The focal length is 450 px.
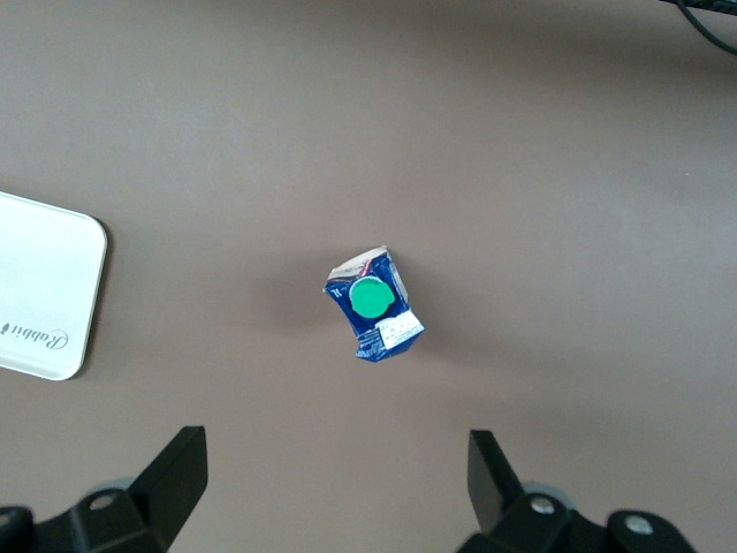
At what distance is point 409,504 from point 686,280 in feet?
1.502

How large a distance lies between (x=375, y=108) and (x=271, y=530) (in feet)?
1.868

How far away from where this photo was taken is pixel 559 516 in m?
0.101

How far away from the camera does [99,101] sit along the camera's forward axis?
21.41 inches

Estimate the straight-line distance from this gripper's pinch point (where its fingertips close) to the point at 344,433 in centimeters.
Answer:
44.5

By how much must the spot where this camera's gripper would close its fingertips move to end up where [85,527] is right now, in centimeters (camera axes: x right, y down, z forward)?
(-5.3, -0.4, -6.6)

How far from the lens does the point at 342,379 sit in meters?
0.576

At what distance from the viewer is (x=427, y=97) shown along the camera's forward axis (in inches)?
21.09

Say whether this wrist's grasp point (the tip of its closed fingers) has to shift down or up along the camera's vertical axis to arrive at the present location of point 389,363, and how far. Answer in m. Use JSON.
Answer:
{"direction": "down", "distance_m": 0.049}

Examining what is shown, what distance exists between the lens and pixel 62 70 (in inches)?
21.30

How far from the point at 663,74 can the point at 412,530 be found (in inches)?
25.87

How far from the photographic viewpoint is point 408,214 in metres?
0.551

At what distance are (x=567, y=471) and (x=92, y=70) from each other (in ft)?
2.583

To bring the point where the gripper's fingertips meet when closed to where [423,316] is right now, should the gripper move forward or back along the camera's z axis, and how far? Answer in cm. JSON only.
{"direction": "forward", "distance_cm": 40.1}

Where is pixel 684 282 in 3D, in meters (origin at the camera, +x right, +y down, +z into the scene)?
(0.393, 0.006, 0.554)

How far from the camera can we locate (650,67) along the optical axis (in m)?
0.527

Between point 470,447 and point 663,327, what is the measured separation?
0.533m

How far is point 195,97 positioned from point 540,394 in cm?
57.2

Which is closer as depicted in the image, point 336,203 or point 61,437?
point 336,203

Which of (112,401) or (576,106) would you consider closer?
(576,106)

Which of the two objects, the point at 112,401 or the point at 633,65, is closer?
the point at 633,65

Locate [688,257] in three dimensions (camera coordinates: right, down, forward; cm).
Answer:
(39.5, -2.6, 55.0)

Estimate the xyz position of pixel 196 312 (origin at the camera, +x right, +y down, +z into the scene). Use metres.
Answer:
(-0.225, 0.044, 0.570)

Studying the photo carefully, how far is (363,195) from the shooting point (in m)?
0.550

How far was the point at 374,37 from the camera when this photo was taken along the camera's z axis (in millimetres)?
529
